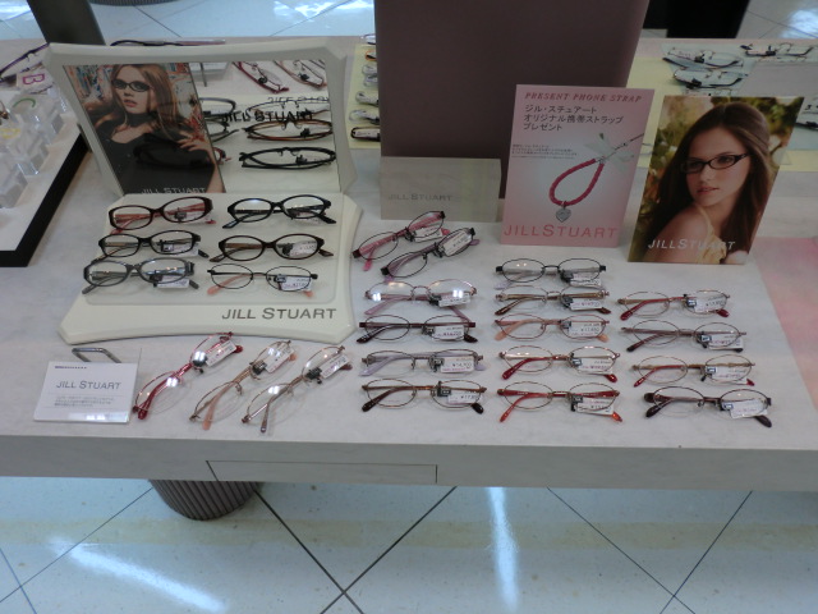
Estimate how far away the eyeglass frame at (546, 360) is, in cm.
70.7
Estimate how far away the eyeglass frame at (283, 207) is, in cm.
85.1
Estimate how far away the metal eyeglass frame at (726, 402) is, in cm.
66.7
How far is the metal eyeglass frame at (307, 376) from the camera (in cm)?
68.8
